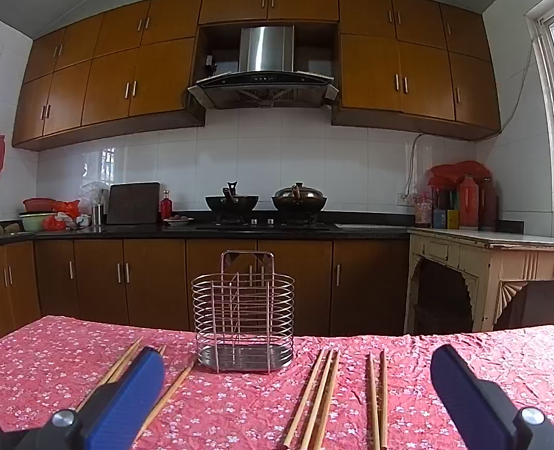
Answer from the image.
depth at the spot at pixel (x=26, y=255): 63.6 in
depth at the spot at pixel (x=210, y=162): 85.6 in
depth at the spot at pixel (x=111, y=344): 19.6 in
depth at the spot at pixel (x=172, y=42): 70.5 in
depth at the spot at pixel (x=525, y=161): 58.2 in
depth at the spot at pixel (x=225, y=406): 13.3 in
